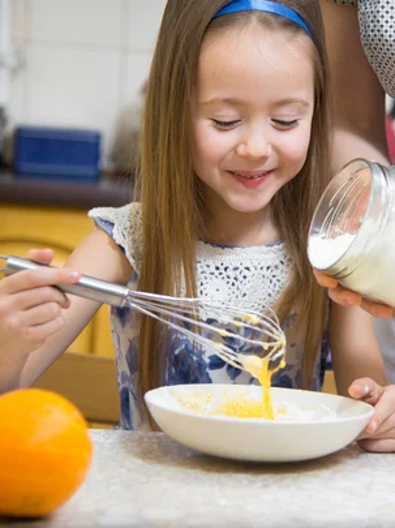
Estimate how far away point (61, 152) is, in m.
2.139
